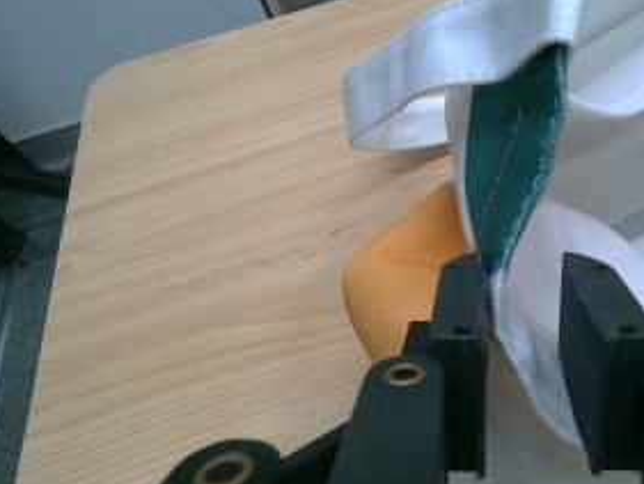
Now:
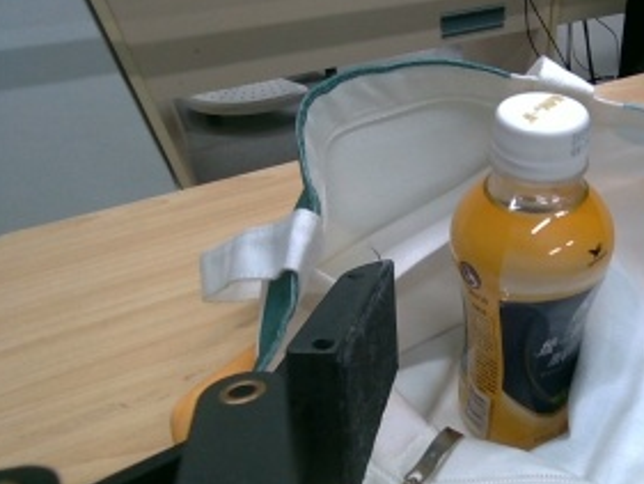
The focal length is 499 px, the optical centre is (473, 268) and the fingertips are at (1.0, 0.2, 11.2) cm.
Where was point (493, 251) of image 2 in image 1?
out of view
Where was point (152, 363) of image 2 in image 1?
[291, 213]
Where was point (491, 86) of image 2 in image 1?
out of view
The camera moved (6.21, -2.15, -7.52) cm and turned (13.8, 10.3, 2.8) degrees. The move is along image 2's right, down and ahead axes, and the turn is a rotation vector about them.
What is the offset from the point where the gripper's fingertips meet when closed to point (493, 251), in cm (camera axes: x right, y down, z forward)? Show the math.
Match in image 1: out of view, so can't triangulate
Depth by eye ≈ 16.6 cm
Right of the camera = (x - centre x) * depth / focal length = (493 - 473) * 16.6 / 499 = 0.7 cm
Down from the camera = (y - centre y) * depth / focal length = (251 - 268) * 16.6 / 499 = -0.6 cm
From the fingertips = (right, down, depth) - fingertips = (0.7, -0.6, 16.6) - (1.0, 0.2, 11.2) = (-0.3, -0.8, 5.4) cm
Is that point where the fingertips would close? no
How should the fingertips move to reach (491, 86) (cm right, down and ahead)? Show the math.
Match in image 1: out of view, so can't triangulate
Depth by eye ≈ 20.9 cm
Right of the camera = (x - centre x) * depth / focal length = (491 - 473) * 20.9 / 499 = 0.8 cm
Down from the camera = (y - centre y) * depth / focal length = (86 - 268) * 20.9 / 499 = -7.6 cm
From the fingertips = (right, down, depth) - fingertips = (0.8, -7.6, 20.9) - (1.0, 0.2, 11.2) = (-0.2, -7.8, 9.7) cm
Is that point where the fingertips would close? no
